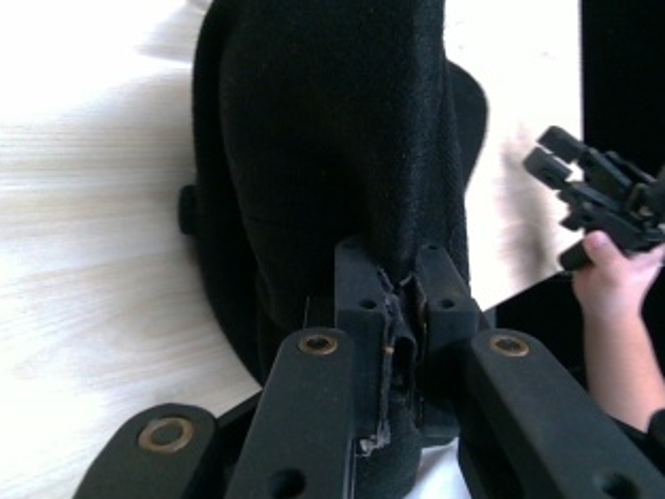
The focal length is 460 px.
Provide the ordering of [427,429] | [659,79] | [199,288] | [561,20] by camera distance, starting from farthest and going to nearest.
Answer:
[659,79] → [561,20] → [199,288] → [427,429]

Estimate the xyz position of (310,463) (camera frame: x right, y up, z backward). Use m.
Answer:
(-0.002, -0.024, -0.051)

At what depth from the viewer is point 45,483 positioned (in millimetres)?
190

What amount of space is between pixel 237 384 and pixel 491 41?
14.61 inches

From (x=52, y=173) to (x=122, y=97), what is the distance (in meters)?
0.04

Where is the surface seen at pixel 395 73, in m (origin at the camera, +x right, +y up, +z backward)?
(0.012, 0.034, -0.089)

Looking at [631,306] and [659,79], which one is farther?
[659,79]

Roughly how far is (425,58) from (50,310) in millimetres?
177

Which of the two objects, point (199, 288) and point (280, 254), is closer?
point (280, 254)

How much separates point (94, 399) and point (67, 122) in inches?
4.60

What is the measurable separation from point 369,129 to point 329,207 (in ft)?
0.11

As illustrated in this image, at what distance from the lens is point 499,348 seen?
0.07 metres

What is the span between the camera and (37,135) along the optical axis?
0.18 metres

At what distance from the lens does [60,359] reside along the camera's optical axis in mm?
192

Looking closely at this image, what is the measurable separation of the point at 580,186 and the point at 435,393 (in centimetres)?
39.2

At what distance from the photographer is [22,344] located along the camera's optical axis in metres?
0.18

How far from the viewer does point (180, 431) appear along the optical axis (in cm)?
6.1

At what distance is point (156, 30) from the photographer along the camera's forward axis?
0.701 feet

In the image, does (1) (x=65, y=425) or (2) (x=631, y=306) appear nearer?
(1) (x=65, y=425)

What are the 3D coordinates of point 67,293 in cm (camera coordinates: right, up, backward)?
(-10.9, -1.8, -19.2)

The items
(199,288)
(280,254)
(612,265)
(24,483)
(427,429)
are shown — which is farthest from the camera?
(612,265)

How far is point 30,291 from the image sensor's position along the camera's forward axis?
18.4 cm

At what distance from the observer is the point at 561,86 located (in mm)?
542
